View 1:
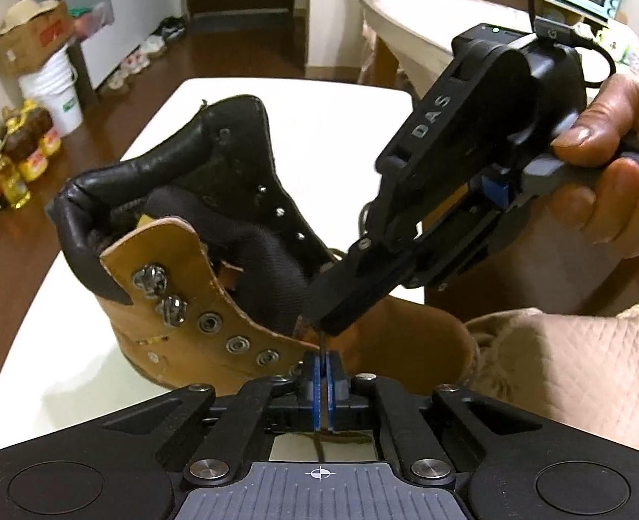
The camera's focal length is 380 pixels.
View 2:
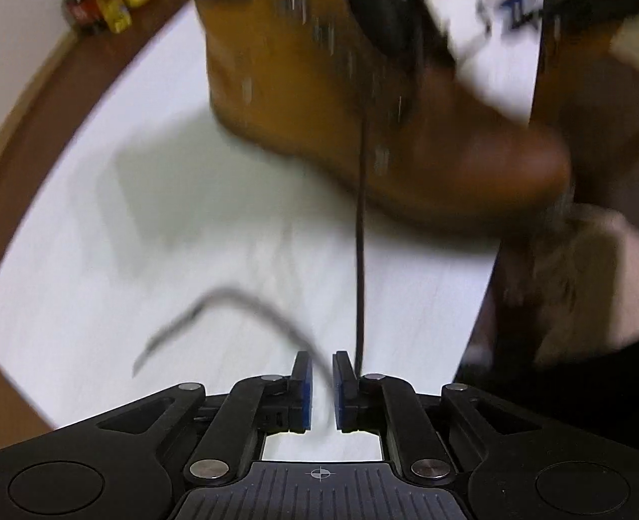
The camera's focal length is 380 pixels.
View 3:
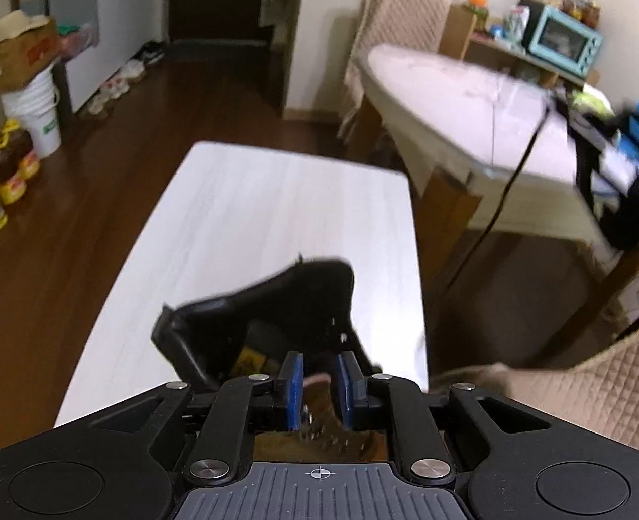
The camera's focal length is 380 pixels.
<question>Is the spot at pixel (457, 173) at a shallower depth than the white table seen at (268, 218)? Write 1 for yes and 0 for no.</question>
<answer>0</answer>
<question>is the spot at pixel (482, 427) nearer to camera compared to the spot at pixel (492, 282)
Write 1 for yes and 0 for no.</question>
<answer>1</answer>
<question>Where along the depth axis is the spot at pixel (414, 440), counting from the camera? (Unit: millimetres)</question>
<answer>68</answer>
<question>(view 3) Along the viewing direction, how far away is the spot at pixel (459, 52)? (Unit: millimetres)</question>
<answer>1420</answer>
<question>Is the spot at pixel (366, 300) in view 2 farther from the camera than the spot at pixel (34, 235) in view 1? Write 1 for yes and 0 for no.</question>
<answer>0</answer>
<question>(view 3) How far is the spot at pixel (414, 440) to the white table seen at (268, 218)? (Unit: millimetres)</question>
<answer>492</answer>
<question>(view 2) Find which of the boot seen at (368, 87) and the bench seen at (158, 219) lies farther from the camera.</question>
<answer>bench</answer>
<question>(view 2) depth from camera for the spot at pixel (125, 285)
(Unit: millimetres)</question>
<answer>251</answer>
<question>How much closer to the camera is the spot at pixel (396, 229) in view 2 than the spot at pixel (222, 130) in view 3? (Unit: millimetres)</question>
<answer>1595</answer>
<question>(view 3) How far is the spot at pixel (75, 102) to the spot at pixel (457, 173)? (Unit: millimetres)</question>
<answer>2020</answer>
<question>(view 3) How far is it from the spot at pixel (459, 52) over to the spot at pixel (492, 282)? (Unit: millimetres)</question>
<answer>1028</answer>
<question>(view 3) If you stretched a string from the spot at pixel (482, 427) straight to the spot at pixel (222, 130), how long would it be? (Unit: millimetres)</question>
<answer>2000</answer>
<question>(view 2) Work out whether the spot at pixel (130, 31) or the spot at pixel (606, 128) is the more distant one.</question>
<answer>spot at pixel (130, 31)</answer>
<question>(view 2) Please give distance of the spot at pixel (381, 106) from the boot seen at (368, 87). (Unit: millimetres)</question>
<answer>14</answer>
